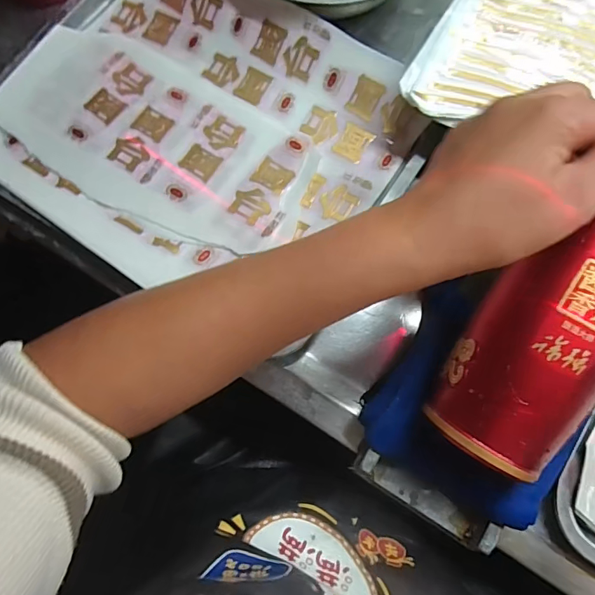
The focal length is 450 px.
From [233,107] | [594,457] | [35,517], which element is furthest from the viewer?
[233,107]

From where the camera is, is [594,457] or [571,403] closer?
[571,403]

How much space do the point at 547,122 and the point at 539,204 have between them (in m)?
0.037

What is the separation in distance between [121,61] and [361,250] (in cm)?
33.9

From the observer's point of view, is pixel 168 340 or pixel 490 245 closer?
pixel 490 245

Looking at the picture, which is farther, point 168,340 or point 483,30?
point 483,30

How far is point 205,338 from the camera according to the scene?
0.214m

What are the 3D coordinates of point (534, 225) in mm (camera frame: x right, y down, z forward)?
(102, -30, 187)

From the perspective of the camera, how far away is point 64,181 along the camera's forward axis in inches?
15.32

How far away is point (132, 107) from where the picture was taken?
406mm

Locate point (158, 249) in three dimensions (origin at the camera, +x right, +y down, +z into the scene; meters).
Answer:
(-0.108, -0.037, 0.360)

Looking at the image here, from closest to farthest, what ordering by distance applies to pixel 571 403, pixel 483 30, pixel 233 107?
pixel 571 403, pixel 483 30, pixel 233 107

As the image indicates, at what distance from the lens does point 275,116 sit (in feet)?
1.314

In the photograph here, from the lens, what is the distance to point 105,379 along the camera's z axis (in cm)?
21.7

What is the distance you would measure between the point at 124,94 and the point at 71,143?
6.3cm

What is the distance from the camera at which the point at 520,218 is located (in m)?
0.188

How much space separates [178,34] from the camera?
42.5cm

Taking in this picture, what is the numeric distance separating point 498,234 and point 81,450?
0.215m

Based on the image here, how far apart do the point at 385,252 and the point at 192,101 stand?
286mm

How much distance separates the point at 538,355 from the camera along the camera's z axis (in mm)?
227

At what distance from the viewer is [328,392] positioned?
0.336 meters

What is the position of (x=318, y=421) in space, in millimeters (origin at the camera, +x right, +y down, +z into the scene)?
(16, 93, 329)

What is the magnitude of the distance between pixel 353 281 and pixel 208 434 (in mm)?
301
